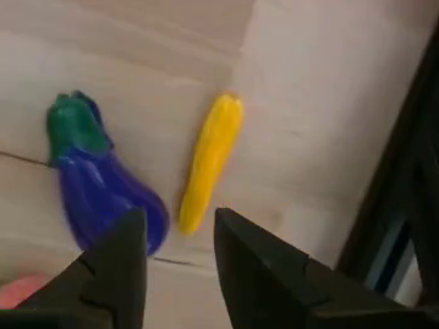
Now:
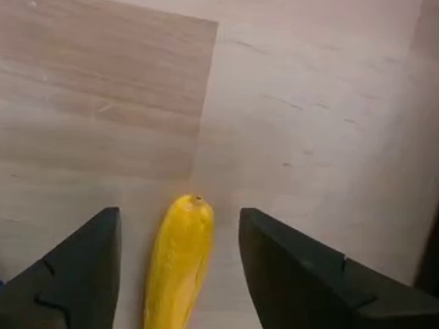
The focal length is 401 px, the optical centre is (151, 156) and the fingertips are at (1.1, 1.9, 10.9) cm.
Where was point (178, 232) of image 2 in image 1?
[220, 113]
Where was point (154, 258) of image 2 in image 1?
[203, 132]
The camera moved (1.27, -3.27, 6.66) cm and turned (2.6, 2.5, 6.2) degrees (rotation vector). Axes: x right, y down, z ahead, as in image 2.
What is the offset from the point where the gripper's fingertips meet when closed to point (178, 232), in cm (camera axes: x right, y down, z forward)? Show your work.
In image 1: (220, 113)
Lens distortion: small
Without the rotation = (220, 113) rotated by (-2.6, -2.5, -6.2) degrees = (198, 125)
Shift in y = 125 − 232 = -107 px
Pixels from centre = 125 − 156 = -31 px
Depth = (focal length × move down − pixels from centre × move ahead) / shift = (401 × (-3.27) − (-31) × 6.66) / (-107) = (-1311.27 − (-206.46)) / (-107) = -1104.81 / (-107) = 10.3 cm
Right of the camera = (x − centre x) × depth / focal length = (178 − 151) × 10.3 / 401 = 0.7 cm
Down from the camera = (y − centre y) × depth / focal length = (232 − 156) × 10.3 / 401 = 2.0 cm
Offset = (right, down, depth) − fingertips = (0.7, 2.0, 10.3) − (1.1, 1.9, 10.9) = (-0.4, 0.1, -0.6) cm
Between the fingers? yes
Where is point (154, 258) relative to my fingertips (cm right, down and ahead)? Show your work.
In image 1: (203, 132)
Lens distortion: small
Without the rotation = (203, 132) rotated by (-2.6, -2.5, -6.2) degrees = (183, 146)
Shift in y = 146 − 258 = -112 px
Pixels from centre = 146 − 156 = -10 px
Depth = (focal length × move down − pixels from centre × move ahead) / shift = (401 × (-3.27) − (-10) × 6.66) / (-112) = (-1311.27 − (-66.6)) / (-112) = -1244.67 / (-112) = 11.1 cm
Right of the camera = (x − centre x) × depth / focal length = (154 − 151) × 11.1 / 401 = 0.1 cm
Down from the camera = (y − centre y) × depth / focal length = (258 − 156) × 11.1 / 401 = 2.8 cm
Offset = (right, down, depth) − fingertips = (0.1, 2.8, 11.1) − (1.1, 1.9, 10.9) = (-1.0, 0.9, 0.2) cm
Between the fingers? maybe
